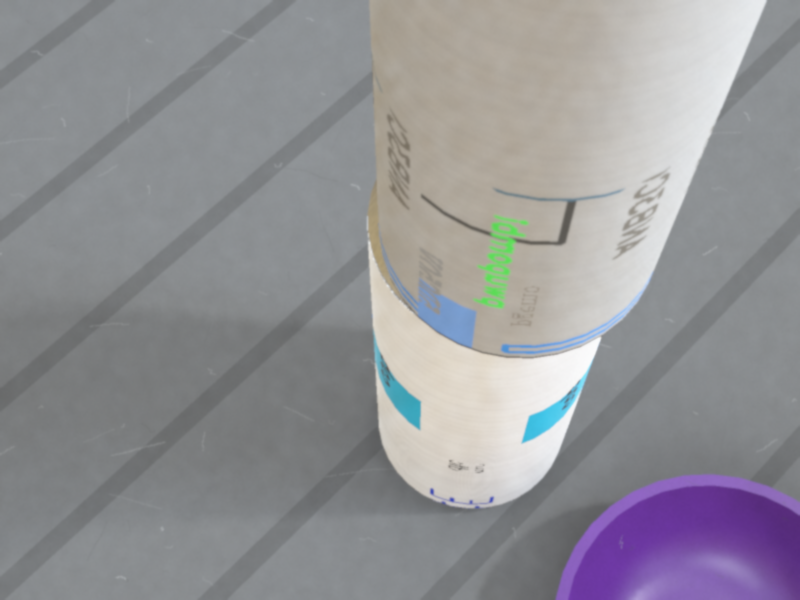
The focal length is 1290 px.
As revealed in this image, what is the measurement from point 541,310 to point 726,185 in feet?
0.691

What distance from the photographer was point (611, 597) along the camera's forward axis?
13.74 inches

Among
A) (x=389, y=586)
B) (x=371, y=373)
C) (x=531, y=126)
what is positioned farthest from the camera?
(x=371, y=373)

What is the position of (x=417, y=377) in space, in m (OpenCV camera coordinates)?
(0.004, 0.017, 0.281)

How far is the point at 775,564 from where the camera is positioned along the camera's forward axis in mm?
350

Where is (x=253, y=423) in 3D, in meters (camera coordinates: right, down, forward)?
(-0.043, 0.036, 0.377)

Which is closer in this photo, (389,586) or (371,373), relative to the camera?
(389,586)

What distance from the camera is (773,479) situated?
0.370 metres

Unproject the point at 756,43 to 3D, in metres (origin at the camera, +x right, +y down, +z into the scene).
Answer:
(0.118, -0.085, 0.429)

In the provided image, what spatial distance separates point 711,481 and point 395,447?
0.084m

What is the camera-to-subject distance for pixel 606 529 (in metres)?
0.338

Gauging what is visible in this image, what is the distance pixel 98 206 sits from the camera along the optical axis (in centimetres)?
40.6

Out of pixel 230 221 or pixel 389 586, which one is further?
pixel 230 221

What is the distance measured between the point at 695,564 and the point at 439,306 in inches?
6.46

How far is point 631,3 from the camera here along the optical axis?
139mm

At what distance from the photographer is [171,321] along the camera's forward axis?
39.0cm

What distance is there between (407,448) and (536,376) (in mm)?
76

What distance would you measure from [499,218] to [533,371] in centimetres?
8.1

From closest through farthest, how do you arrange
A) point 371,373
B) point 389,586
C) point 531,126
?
point 531,126, point 389,586, point 371,373

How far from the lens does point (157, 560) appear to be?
361 millimetres

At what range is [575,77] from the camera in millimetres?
152

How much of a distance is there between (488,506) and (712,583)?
64 mm
